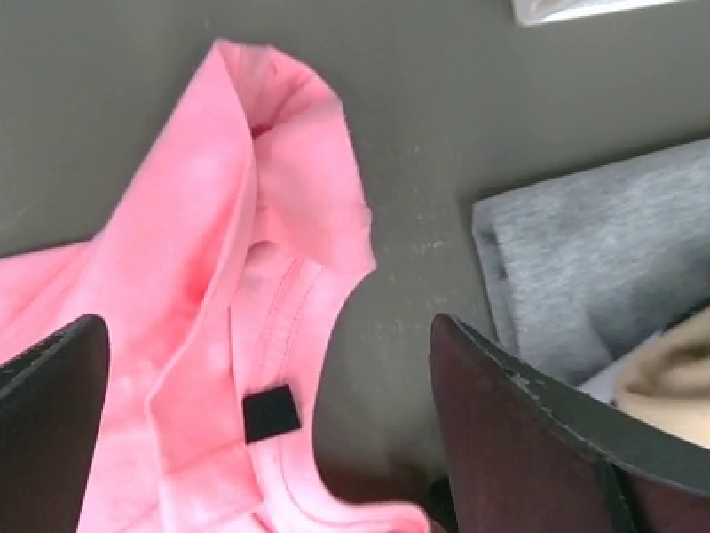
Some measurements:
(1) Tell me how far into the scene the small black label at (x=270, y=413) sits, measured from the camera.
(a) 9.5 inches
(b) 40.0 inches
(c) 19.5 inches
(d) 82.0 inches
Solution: (a)
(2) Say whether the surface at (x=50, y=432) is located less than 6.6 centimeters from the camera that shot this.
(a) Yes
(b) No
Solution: (b)
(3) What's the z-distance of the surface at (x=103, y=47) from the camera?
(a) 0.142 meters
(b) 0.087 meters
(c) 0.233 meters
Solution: (c)
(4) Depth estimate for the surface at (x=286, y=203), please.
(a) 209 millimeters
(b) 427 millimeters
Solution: (a)
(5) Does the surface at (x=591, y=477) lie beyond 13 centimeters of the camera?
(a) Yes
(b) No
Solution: (b)
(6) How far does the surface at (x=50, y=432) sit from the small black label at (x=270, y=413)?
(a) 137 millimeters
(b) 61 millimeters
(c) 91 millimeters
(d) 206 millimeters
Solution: (a)
